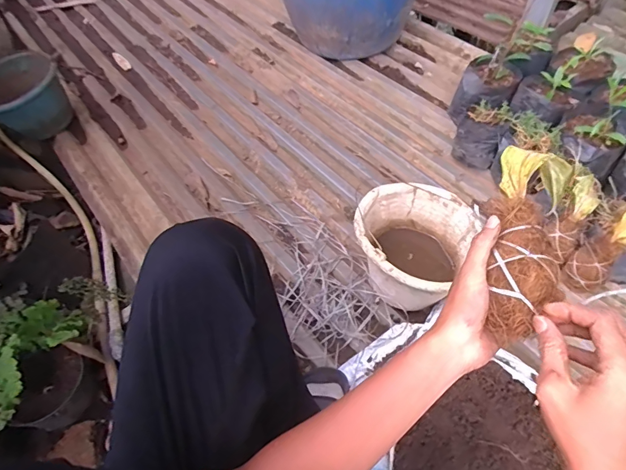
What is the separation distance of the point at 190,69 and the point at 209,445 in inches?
48.87

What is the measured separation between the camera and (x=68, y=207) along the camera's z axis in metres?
1.16

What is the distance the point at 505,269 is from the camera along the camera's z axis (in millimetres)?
370

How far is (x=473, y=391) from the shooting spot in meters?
0.67

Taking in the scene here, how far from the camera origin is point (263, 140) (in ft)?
3.76

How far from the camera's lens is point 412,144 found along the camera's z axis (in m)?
1.11

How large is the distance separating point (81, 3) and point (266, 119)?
3.151 ft

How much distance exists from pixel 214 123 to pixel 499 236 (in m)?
1.00

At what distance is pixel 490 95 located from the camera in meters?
1.00

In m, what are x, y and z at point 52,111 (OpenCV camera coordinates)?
(-0.713, -0.337, 1.137)

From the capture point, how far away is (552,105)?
0.93 metres

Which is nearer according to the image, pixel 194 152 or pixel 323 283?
pixel 323 283

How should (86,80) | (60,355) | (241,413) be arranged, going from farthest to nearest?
(86,80) > (60,355) > (241,413)

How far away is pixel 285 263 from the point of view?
3.016ft

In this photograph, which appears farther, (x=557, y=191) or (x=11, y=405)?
(x=11, y=405)

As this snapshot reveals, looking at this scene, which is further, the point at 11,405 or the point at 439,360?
the point at 11,405

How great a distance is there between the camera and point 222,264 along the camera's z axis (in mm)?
415

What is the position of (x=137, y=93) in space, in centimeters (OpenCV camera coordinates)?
(-55.1, -44.5, 129.6)

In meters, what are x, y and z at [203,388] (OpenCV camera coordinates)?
(-0.109, 0.154, 0.412)

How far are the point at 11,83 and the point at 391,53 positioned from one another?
111.5 centimetres

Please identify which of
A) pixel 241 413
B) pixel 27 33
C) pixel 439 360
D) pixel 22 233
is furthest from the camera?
pixel 27 33

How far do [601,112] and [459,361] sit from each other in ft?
2.86

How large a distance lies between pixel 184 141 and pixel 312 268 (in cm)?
56.8
